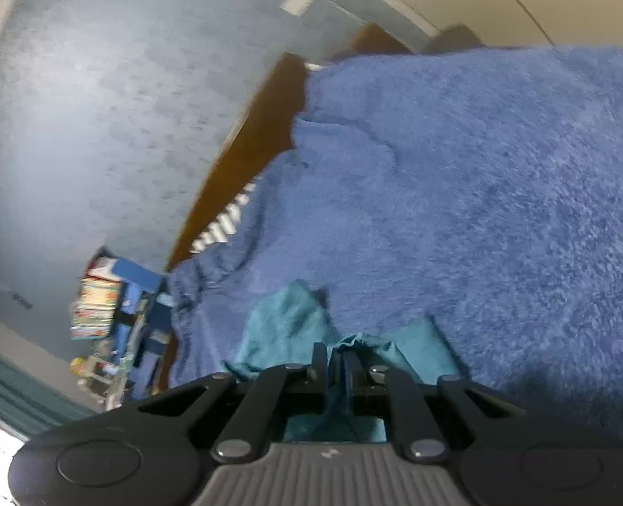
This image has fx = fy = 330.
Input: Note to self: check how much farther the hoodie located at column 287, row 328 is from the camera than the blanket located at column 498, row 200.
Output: 23.1 centimetres
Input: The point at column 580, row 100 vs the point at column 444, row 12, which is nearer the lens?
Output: The point at column 580, row 100
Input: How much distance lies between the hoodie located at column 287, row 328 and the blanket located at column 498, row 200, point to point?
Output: 35.9 centimetres
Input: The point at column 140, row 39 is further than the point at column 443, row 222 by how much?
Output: 96.2 centimetres
